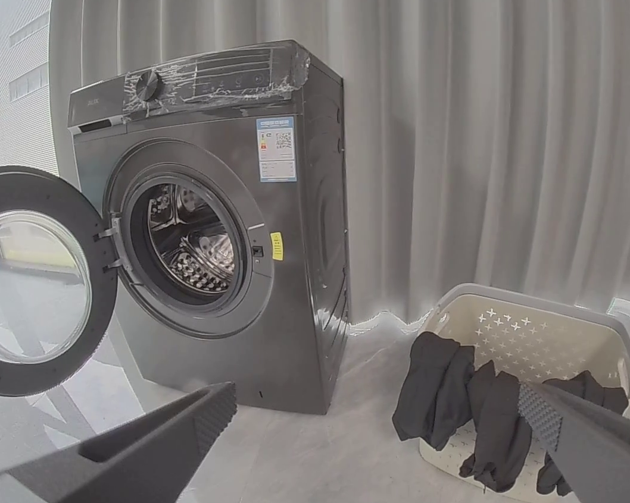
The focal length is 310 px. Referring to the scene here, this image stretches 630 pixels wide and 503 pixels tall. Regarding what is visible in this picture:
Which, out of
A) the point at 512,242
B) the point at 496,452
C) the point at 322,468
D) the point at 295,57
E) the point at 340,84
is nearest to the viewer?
the point at 496,452

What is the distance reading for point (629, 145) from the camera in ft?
2.166

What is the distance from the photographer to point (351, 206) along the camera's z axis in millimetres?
937

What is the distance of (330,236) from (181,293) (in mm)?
401

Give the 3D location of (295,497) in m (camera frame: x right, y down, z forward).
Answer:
(-0.063, 0.522, 0.566)

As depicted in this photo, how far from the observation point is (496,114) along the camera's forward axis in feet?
2.403

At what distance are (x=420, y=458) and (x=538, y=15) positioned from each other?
1267mm

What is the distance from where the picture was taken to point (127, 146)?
0.600 metres

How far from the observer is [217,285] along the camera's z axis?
81.1 cm

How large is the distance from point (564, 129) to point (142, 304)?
1328 millimetres

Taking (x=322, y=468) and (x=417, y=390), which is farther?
(x=322, y=468)

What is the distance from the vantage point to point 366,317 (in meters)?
1.106

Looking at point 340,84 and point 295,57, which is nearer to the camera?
point 295,57

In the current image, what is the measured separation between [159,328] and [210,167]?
46.3 cm

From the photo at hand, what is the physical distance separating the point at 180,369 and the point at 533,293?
117.8 centimetres

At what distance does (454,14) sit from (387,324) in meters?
1.085

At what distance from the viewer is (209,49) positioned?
90.2 centimetres

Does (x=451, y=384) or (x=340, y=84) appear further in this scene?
(x=340, y=84)

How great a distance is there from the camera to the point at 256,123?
507 millimetres

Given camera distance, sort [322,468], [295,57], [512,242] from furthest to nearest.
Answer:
[512,242] → [322,468] → [295,57]

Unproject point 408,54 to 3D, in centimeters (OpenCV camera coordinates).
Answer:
(24.7, -56.0, 74.3)

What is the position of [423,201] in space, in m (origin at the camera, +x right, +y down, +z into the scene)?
(0.332, -0.155, 0.903)

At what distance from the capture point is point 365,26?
0.748 m
